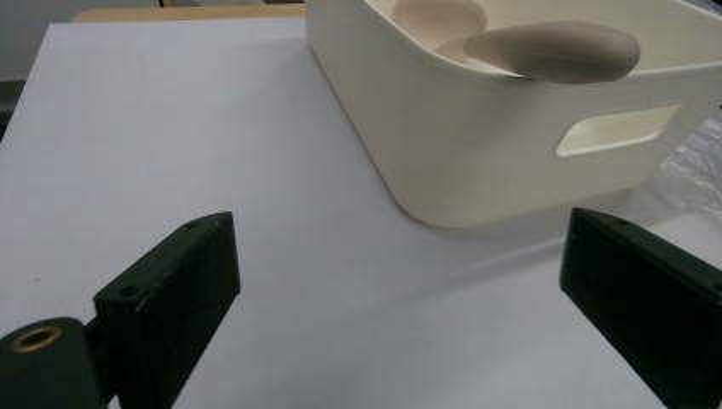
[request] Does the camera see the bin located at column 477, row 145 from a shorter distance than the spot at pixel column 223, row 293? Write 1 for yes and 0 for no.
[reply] 0
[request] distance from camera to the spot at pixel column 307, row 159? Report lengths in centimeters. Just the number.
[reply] 23.4
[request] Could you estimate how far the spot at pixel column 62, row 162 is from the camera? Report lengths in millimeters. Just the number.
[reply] 212
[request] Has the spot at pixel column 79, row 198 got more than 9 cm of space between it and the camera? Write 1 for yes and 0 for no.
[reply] 1
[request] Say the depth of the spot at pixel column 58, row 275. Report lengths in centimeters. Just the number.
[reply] 16.4
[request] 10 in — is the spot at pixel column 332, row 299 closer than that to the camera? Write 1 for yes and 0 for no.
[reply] 1
